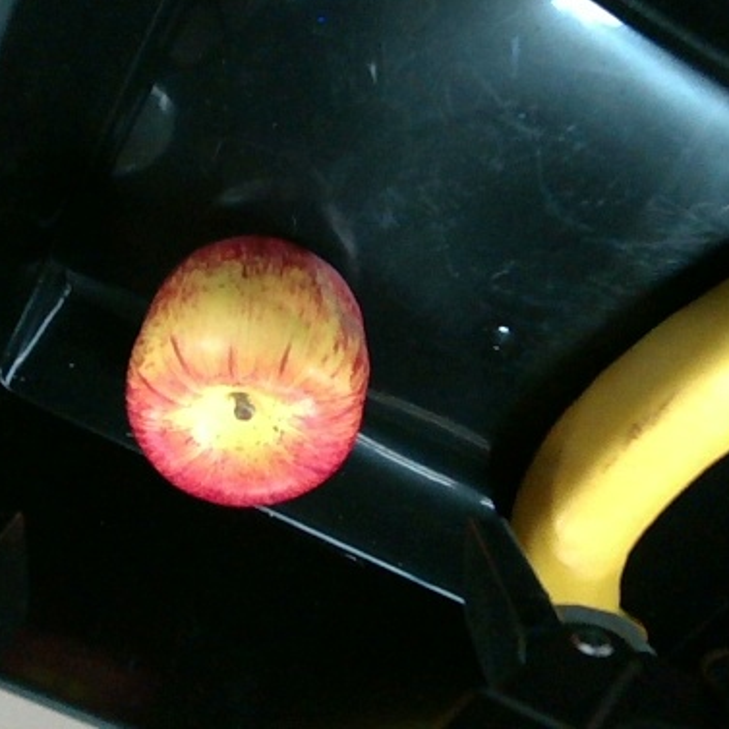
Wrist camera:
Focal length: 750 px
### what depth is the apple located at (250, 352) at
About 19.3 centimeters

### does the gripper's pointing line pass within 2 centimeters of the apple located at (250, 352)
No

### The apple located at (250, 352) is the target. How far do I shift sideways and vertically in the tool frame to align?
Left 0.1 centimeters, up 3.9 centimeters

